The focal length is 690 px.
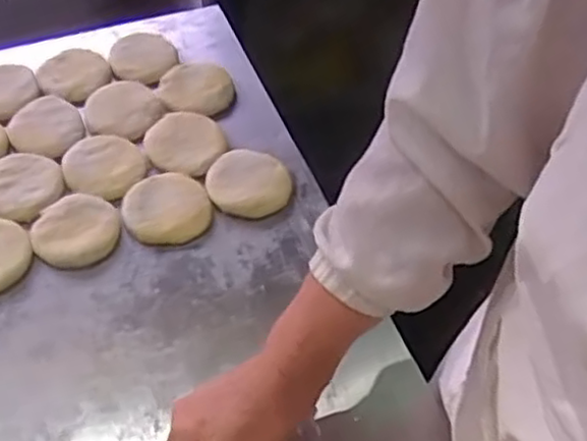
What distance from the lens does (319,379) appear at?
0.452 meters

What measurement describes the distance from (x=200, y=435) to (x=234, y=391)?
3.6 cm

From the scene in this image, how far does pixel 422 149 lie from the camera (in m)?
0.396

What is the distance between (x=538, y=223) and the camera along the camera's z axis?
0.300 meters

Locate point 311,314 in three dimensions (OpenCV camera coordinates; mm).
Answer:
(10, 60, 446)

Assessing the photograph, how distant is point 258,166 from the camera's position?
71.2cm

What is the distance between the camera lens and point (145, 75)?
2.590ft

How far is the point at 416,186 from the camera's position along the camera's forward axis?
0.404m

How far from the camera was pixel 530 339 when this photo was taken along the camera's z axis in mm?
353

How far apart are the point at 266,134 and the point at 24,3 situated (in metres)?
0.684

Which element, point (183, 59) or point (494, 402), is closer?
point (494, 402)

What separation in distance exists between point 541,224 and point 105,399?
39.1 centimetres

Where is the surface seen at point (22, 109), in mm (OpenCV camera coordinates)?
(-296, -121, 726)

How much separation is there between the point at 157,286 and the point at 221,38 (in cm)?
36.6

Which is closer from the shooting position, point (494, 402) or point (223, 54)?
point (494, 402)

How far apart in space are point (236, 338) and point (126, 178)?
0.677ft

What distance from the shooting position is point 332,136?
54.26 inches

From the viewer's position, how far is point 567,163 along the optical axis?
280mm

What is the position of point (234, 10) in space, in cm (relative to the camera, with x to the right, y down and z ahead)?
(-9.8, -32.8, 110.6)

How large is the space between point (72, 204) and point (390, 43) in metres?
0.804
